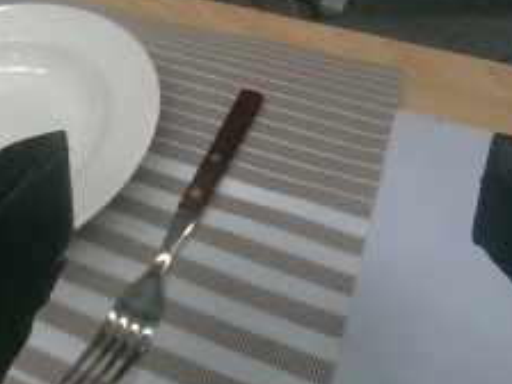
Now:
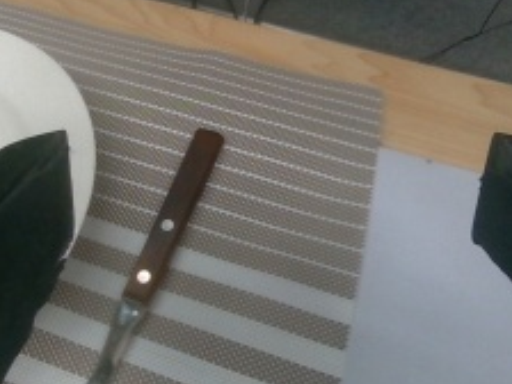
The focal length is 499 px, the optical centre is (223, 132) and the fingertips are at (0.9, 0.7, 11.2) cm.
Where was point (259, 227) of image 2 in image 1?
[290, 164]
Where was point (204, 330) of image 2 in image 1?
[244, 237]
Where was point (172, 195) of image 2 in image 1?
[219, 138]
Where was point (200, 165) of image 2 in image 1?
[243, 117]
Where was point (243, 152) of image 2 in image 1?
[279, 109]
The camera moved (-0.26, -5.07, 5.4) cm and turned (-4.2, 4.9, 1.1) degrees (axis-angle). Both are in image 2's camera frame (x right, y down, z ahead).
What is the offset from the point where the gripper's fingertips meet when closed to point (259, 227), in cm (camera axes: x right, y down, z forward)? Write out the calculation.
Match in image 1: (290, 164)
Lens distortion: small
Corrected for the turn = (290, 164) rotated by (4.2, -4.9, -1.1) degrees = (247, 126)
Shift in y = 126 - 227 = -101 px
Pixels from centre = 126 - 132 = -6 px
Depth = (focal length · move down - pixels from centre · move ahead) / shift = (499 · (-5.07) - (-6) · 5.4) / (-101) = (-2529.93 - (-32.4)) / (-101) = -2497.53 / (-101) = 24.7 cm
Right of the camera = (x - centre x) · depth / focal length = (259 - 223) · 24.7 / 499 = 1.8 cm
Down from the camera = (y - centre y) · depth / focal length = (227 - 132) · 24.7 / 499 = 4.7 cm
Offset = (right, down, depth) - fingertips = (1.8, 4.7, 24.7) - (0.9, 0.7, 11.2) = (0.9, 4.0, 13.5) cm
Between the fingers? no
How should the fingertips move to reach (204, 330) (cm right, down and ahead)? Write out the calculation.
Match in image 1: (244, 237)
Lens distortion: small
Corrected for the turn = (244, 237) rotated by (4.2, -4.9, -1.1) degrees = (203, 199)
Shift in y = 199 - 330 = -131 px
Pixels from centre = 199 - 132 = 67 px
Depth = (focal length · move down - pixels from centre · move ahead) / shift = (499 · (-5.07) - 67 · 5.4) / (-131) = (-2529.93 - 361.8) / (-131) = -2891.73 / (-131) = 22.1 cm
Right of the camera = (x - centre x) · depth / focal length = (204 - 223) · 22.1 / 499 = -0.8 cm
Down from the camera = (y - centre y) · depth / focal length = (330 - 132) · 22.1 / 499 = 8.8 cm
Offset = (right, down, depth) - fingertips = (-0.8, 8.8, 22.1) - (0.9, 0.7, 11.2) = (-1.7, 8.1, 10.9) cm
Between the fingers? no
